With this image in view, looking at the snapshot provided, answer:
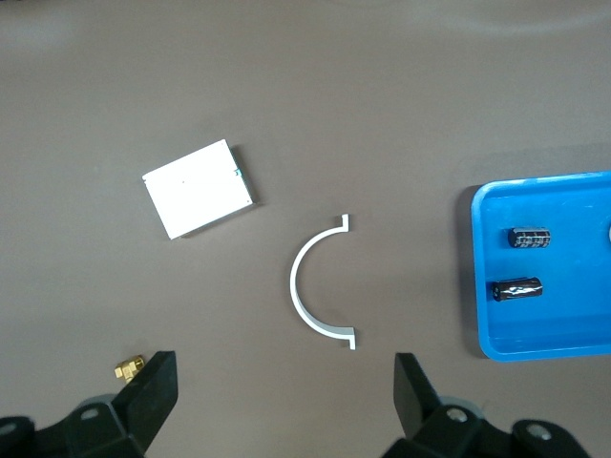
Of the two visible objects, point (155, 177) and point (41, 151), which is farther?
point (41, 151)

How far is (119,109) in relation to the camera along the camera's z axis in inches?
21.78

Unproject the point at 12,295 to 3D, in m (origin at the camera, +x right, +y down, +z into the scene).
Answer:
(-0.462, 0.097, 0.573)

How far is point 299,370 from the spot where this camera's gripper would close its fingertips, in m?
0.437

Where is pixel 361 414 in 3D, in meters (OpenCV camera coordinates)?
(0.083, 0.284, 0.576)

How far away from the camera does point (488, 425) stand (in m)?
0.108

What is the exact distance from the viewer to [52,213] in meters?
0.564

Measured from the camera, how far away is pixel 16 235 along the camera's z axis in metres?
0.567

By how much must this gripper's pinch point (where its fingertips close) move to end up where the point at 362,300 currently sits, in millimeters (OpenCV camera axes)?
(92, 40, 401)

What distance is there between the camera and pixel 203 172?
51.8 cm

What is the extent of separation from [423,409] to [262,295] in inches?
18.39

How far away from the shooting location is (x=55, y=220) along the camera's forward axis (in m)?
0.565

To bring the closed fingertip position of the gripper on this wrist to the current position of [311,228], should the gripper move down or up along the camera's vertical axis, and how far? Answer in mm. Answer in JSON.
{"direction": "up", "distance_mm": 69}

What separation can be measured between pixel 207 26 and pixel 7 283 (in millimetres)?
502

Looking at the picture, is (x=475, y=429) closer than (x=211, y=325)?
Yes

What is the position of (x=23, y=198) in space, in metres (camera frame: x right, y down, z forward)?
(-0.438, -0.053, 0.563)

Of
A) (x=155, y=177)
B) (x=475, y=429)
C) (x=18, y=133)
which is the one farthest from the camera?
(x=18, y=133)

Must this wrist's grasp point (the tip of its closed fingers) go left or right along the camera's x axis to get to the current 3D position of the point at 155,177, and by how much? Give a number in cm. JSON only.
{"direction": "left", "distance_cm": 20.5}

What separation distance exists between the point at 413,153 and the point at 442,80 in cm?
11.4

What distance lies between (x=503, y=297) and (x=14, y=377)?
76.1 cm

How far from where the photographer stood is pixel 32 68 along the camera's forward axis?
55.2 centimetres

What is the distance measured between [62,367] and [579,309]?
80.9cm

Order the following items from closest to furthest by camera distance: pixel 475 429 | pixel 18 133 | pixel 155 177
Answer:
1. pixel 475 429
2. pixel 155 177
3. pixel 18 133

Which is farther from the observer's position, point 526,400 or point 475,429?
point 526,400

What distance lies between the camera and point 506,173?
55.0 cm

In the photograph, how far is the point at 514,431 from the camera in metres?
0.098

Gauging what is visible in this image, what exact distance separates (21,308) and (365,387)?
551mm
